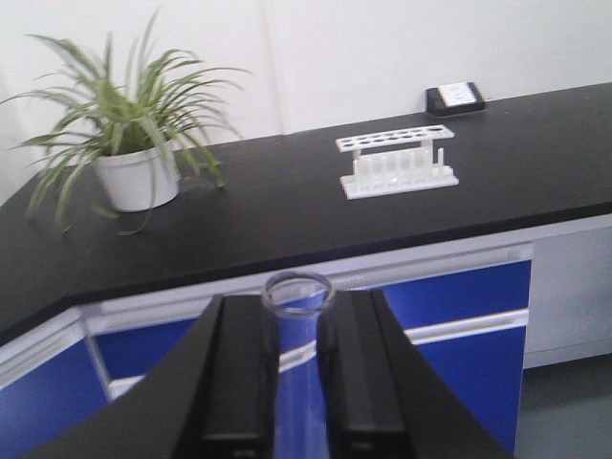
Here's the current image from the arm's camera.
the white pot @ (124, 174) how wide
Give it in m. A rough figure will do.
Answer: About 0.15m
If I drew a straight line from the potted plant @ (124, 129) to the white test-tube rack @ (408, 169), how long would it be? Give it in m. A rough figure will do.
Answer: About 0.56m
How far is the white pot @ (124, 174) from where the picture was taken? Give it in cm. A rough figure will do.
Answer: About 94cm
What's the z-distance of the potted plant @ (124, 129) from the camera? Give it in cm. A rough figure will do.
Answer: About 92cm
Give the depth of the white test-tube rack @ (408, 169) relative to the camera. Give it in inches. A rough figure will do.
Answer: About 37in
